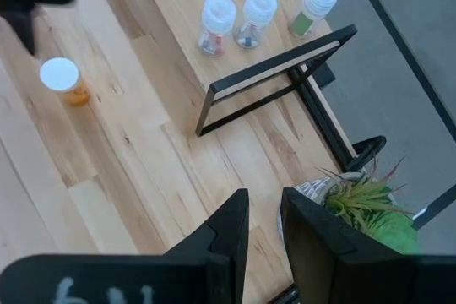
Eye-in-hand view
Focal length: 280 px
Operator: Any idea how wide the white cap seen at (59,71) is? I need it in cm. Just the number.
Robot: 5
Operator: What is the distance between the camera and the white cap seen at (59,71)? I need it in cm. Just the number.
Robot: 35
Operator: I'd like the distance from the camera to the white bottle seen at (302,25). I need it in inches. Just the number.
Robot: 13
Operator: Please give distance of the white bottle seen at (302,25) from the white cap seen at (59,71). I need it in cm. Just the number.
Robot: 31
